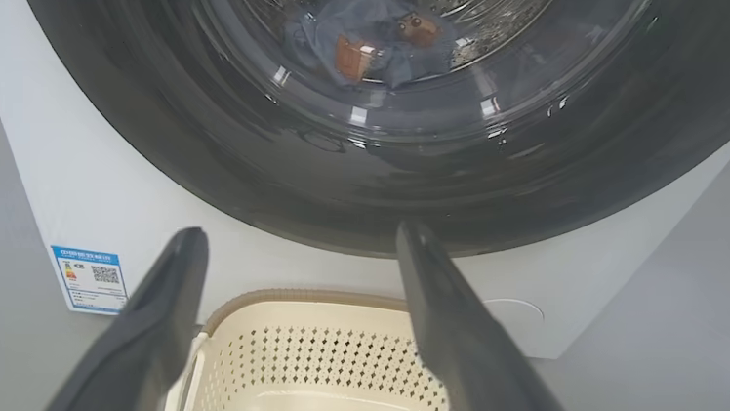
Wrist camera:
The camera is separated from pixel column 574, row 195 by 349 millimeters.
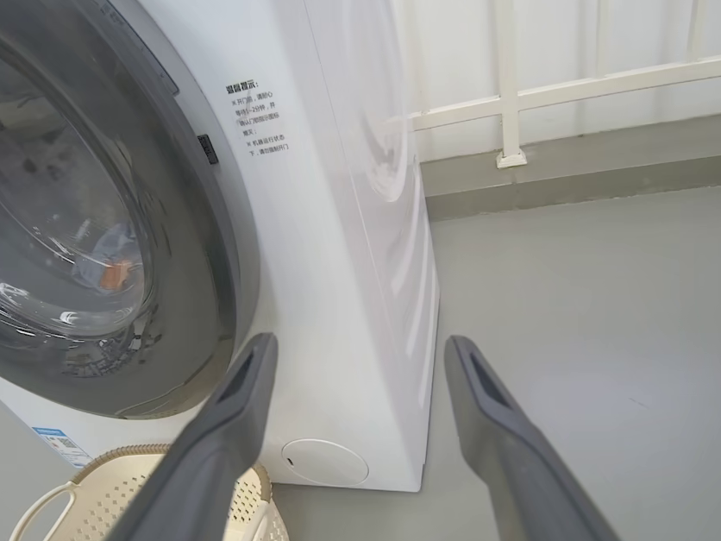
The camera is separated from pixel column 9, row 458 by 752 millimeters.
